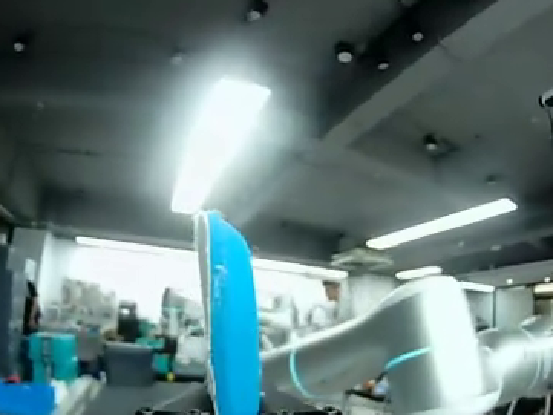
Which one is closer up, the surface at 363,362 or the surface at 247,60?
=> The surface at 363,362.
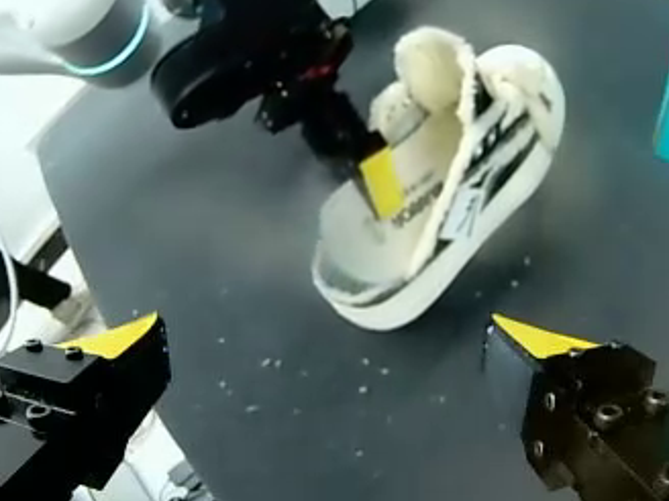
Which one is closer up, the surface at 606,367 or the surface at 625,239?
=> The surface at 606,367.
